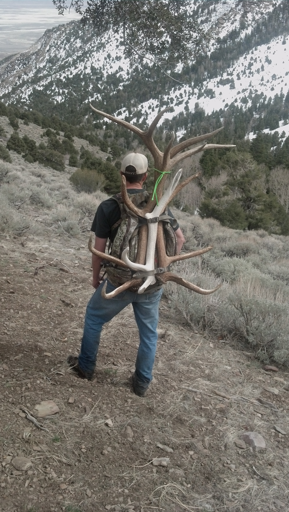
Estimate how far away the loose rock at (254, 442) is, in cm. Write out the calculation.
Edges: (245, 432), (264, 448)
Physical span ≈ 16.2 cm
Span in pixels = √((264 - 245)² + (448 - 432)²) = 25 px
Focal length ≈ 410 px
Distance = focal length × physical span / span in pixels = 410 × 16.2 / 25 = 265.7 cm
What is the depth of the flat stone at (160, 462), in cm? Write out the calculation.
Edges: (152, 461), (170, 462)
Physical span ≈ 10.3 cm
Span in pixels = √((170 - 152)² + (462 - 461)²) = 18 px
Distance = focal length × physical span / span in pixels = 410 × 10.3 / 18 = 234.6 cm
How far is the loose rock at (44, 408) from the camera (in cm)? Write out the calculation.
Edges: (33, 411), (57, 405)
Physical span ≈ 15.1 cm
Span in pixels = √((57 - 33)² + (411 - 405)²) = 25 px
Distance = focal length × physical span / span in pixels = 410 × 15.1 / 25 = 247.6 cm
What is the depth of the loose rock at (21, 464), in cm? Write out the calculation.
Edges: (11, 463), (32, 463)
Physical span ≈ 10.5 cm
Span in pixels = 32 - 11 = 21 px
Distance = focal length × physical span / span in pixels = 410 × 10.5 / 21 = 205.0 cm
